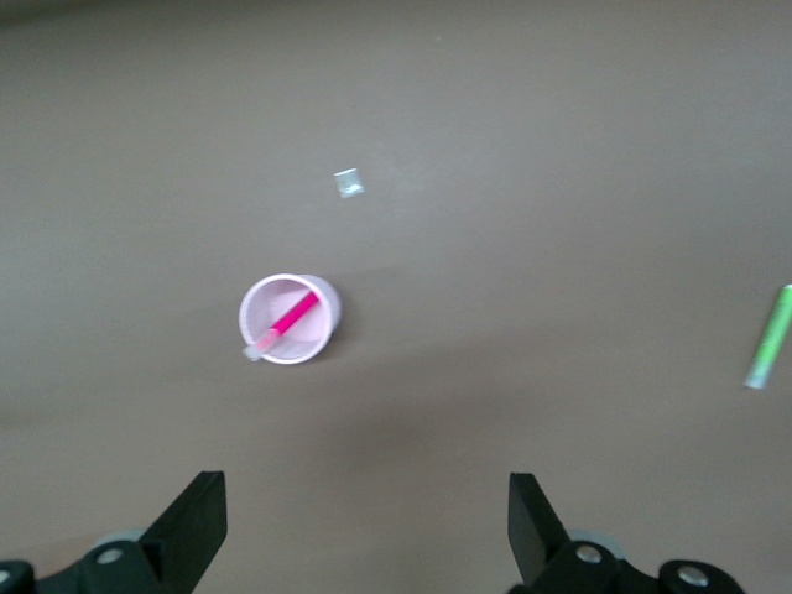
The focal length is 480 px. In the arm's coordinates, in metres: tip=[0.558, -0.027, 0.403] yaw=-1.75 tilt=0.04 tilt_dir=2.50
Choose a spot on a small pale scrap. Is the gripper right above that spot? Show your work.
Small pale scrap: pixel (348, 180)
Going straight down, the gripper lands at: (397, 313)
Offset right in the image ≈ -0.053 m
Offset up in the image ≈ 0.154 m
Image right, in the arm's axes = (cos(yaw), sin(yaw)) = (cos(-1.75), sin(-1.75)) = (-0.178, -0.984)
Image up, in the arm's axes = (-sin(yaw), cos(yaw)) = (0.984, -0.178)
Move = offset right × image right + offset up × image up = -0.053 × (-0.178, -0.984) + 0.154 × (0.984, -0.178) = (0.161, 0.025) m
Goal = tip + move = (0.558, -0.027) + (0.161, 0.025) = (0.719, -0.002) m
Length of the move = √(0.161² + 0.025²) = 0.163 m
Lined up (within 0.02 m)? 0.163 ≥ 0.02, so no
